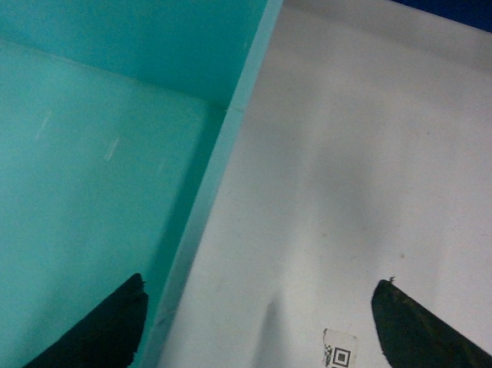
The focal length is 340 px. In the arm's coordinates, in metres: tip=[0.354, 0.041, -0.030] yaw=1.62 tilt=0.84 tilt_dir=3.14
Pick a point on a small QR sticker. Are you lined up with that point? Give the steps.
Small QR sticker: at (340, 351)
Where the gripper would land if lowered vertically: (238, 298)
Offset right in the picture ≈ 0.049 m
Offset up in the picture ≈ -0.023 m
Picture right, in the arm's axes = (cos(yaw), sin(yaw)) = (cos(1.62), sin(1.62)) = (-0.049, 0.999)
Picture up, in the arm's axes = (-sin(yaw), cos(yaw)) = (-0.999, -0.049)
Move = offset right × picture right + offset up × picture up = 0.049 × (-0.049, 0.999) + (-0.023) × (-0.999, -0.049) = (0.021, 0.050) m
Goal = tip + move = (0.354, 0.041) + (0.021, 0.050) = (0.375, 0.091) m
Distance to move = √(0.021² + 0.050²) = 0.054 m
Lined up (within 0.02 m)? 0.054 ≥ 0.02, so no
